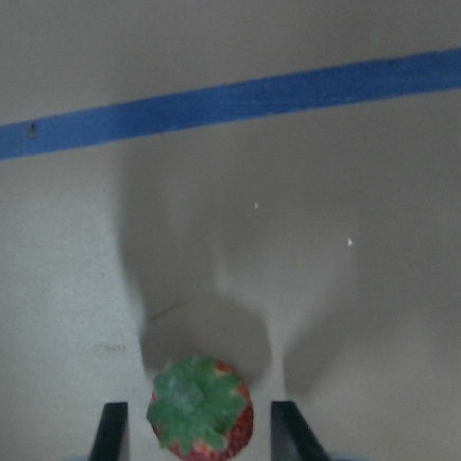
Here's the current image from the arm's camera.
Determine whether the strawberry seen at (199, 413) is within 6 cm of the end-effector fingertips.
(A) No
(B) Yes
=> B
